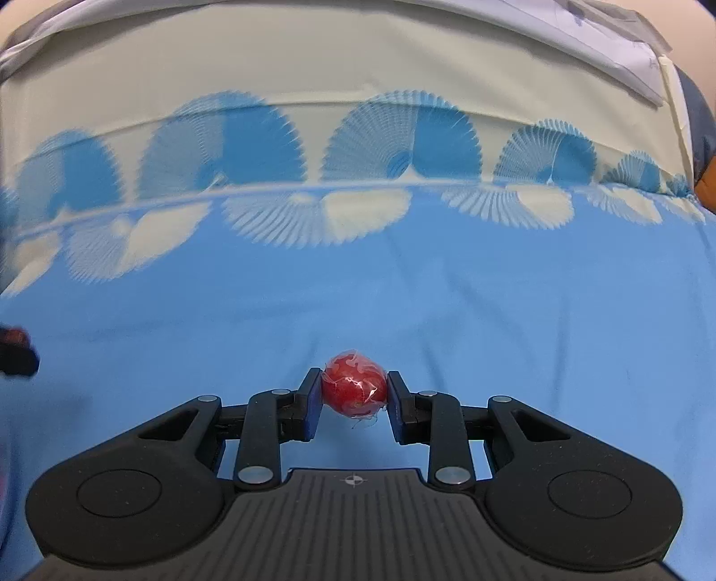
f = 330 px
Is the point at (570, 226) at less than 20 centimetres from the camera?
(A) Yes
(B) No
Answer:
B
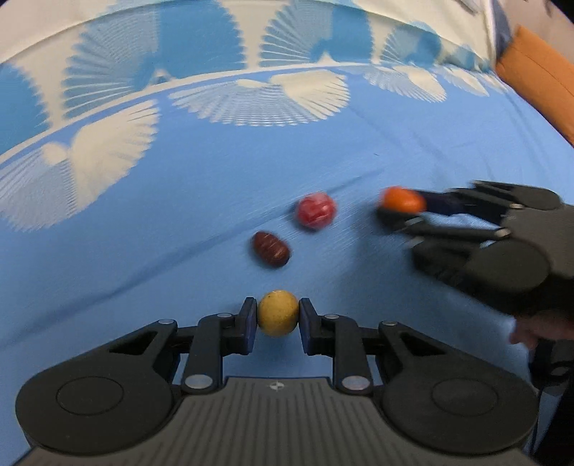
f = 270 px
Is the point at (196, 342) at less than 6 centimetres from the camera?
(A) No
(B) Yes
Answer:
A
